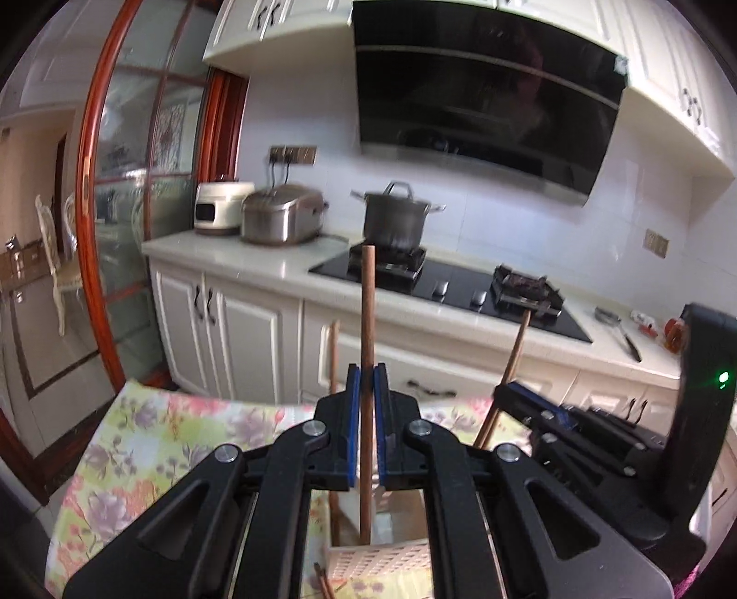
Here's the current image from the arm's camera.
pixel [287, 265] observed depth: 0.791 m.
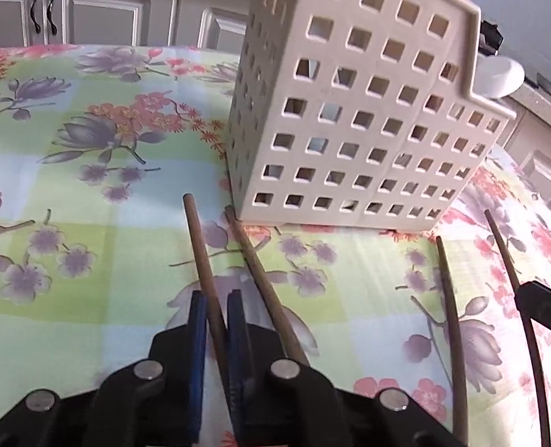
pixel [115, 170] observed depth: 0.197 m.
